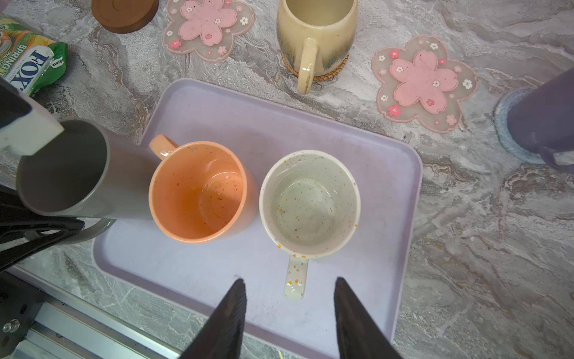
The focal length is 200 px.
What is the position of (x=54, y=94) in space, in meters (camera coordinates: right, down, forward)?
(-0.371, -0.120, 0.320)

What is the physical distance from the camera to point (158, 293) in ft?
0.80

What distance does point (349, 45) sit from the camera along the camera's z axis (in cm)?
25.2

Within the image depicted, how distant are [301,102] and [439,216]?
239 millimetres

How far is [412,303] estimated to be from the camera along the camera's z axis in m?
0.24

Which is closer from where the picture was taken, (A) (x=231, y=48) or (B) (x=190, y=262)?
(B) (x=190, y=262)

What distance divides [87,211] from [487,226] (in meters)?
0.44

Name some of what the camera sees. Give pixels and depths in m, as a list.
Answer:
- speckled mug [311, 202]: 0.264 m

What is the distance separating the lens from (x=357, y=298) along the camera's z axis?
0.267ft

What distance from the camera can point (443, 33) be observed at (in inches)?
12.73

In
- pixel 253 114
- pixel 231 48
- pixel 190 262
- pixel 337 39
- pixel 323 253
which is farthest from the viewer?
pixel 231 48

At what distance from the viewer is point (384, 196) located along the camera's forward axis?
0.27m

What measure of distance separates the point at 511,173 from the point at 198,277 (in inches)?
17.17

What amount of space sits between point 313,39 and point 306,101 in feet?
0.29

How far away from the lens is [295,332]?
23.9 cm

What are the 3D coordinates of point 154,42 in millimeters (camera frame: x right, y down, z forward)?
(-222, -209, 336)

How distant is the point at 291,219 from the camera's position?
0.26 metres

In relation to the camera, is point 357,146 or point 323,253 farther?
point 357,146
